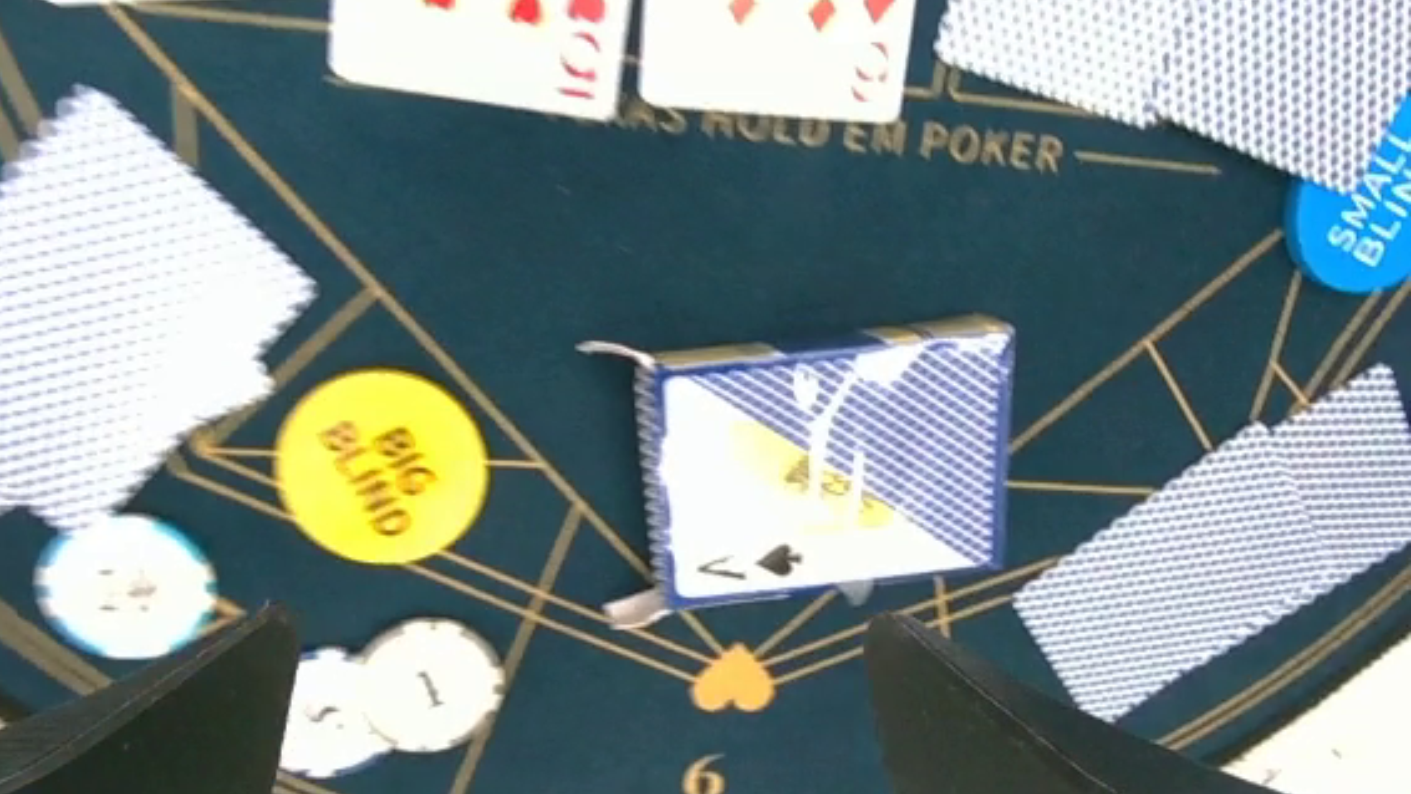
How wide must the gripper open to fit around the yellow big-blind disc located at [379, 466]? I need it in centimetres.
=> About 5.3 cm across.
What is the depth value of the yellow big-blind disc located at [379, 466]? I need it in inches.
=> 9.6 in or so.
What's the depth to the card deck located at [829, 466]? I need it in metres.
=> Estimated at 0.247 m.
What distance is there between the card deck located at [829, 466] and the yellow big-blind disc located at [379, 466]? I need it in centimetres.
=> It comes to 11.3 cm.
